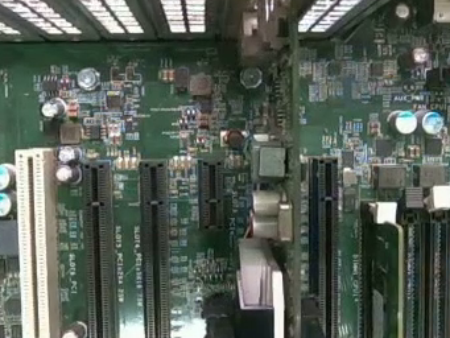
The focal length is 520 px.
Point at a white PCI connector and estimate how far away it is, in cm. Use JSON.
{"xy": [33, 163], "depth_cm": 17.6}
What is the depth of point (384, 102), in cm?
19.2
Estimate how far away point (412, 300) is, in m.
0.193
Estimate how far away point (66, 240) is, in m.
0.187
